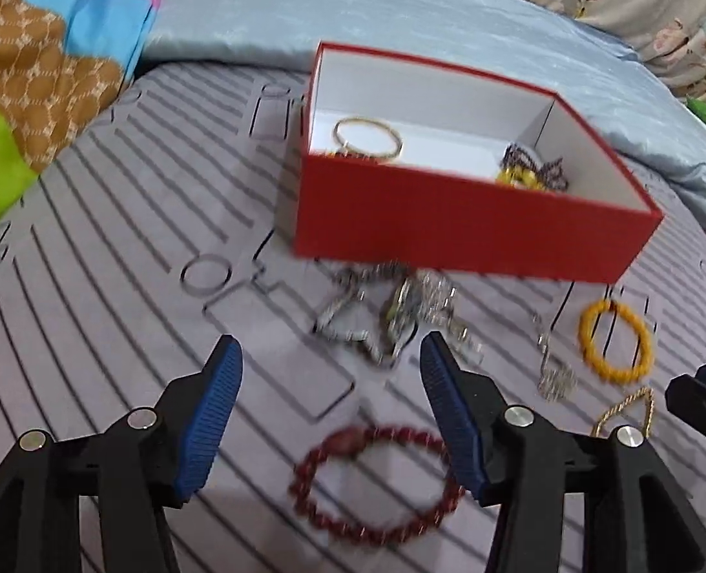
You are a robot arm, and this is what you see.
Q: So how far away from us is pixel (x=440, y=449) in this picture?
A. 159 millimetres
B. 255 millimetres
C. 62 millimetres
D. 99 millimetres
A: A. 159 millimetres
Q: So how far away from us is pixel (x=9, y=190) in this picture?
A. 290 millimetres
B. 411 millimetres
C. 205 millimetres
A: C. 205 millimetres
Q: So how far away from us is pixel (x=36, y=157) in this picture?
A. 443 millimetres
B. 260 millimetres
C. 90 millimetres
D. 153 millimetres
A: B. 260 millimetres
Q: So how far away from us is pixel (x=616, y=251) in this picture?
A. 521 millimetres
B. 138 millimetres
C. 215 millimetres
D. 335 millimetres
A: C. 215 millimetres
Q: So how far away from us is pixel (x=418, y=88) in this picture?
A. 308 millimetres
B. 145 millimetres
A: A. 308 millimetres
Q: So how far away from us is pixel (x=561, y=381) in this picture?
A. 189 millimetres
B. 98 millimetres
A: A. 189 millimetres
